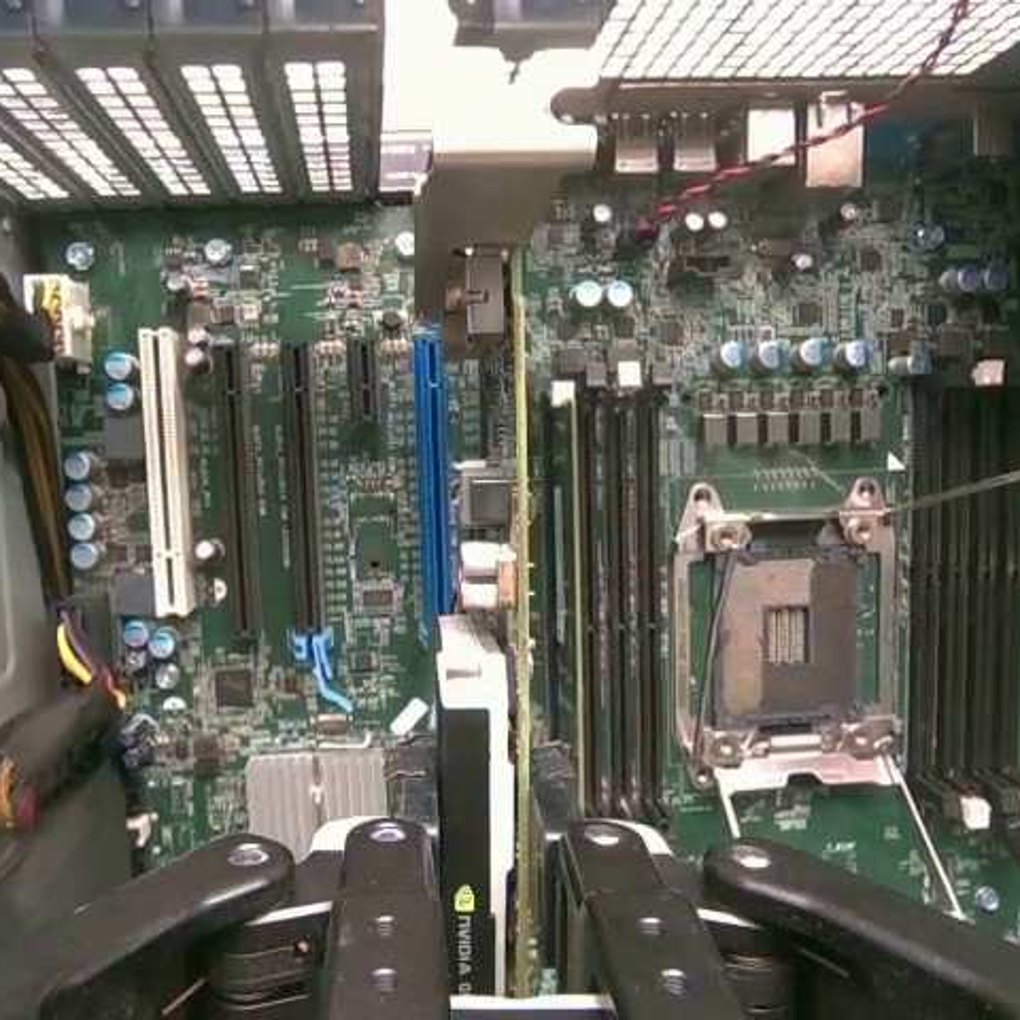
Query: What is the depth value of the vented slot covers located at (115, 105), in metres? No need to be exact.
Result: Approx. 0.18 metres
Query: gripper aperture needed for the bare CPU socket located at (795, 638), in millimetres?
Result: Approx. 49 millimetres
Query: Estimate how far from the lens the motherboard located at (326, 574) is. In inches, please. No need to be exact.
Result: Approx. 11 inches
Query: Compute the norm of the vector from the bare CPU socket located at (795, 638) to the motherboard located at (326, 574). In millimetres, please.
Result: Approx. 158 millimetres
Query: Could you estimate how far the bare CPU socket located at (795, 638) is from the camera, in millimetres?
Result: Approx. 279 millimetres
